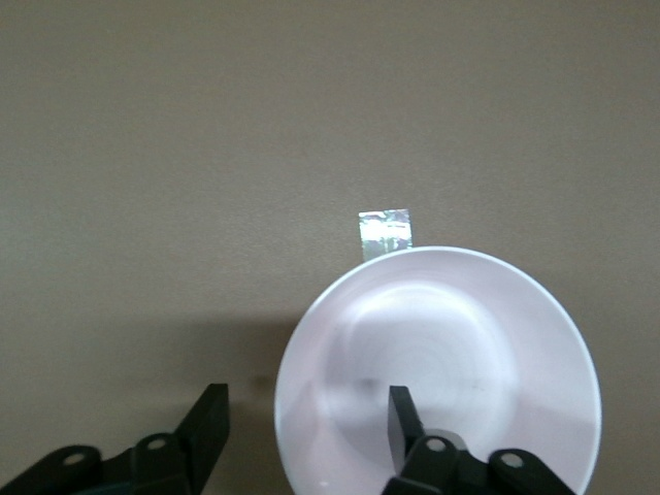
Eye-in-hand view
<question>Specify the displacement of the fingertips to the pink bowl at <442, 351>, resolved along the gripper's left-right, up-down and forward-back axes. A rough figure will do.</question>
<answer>6 cm right, 1 cm up, 2 cm forward</answer>
